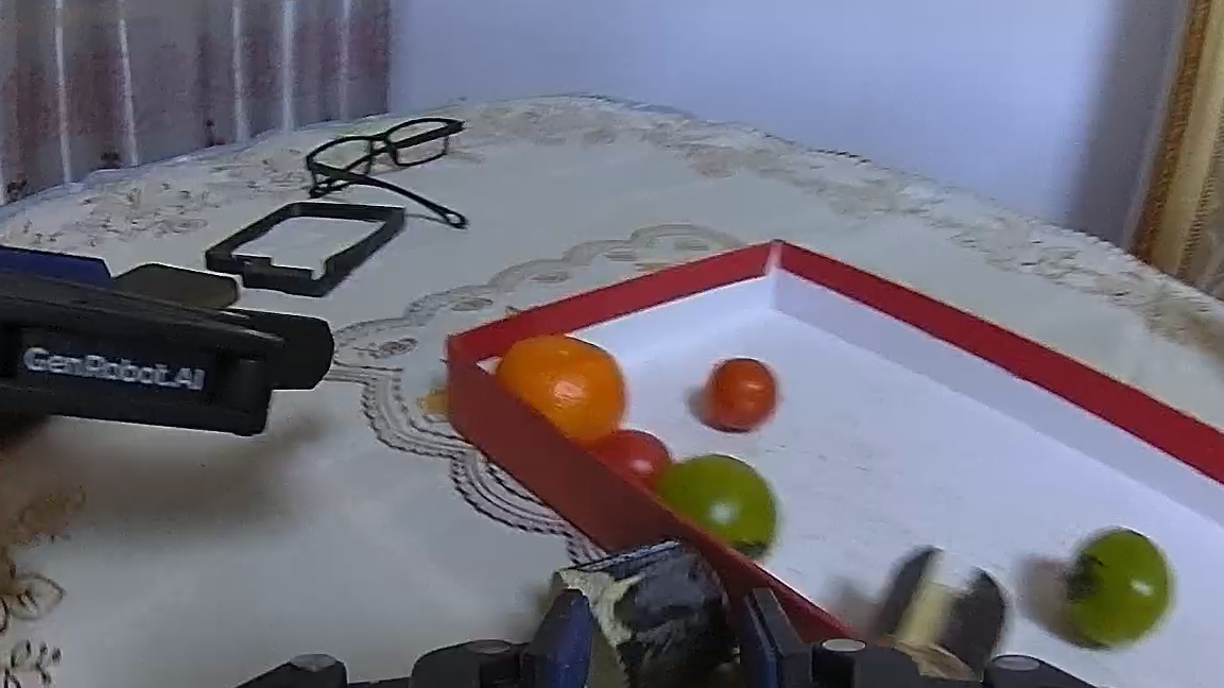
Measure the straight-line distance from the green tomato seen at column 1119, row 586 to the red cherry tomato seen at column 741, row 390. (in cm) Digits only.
14.3
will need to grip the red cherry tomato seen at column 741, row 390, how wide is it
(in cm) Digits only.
2.6
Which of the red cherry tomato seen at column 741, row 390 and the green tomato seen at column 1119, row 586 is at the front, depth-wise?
green tomato
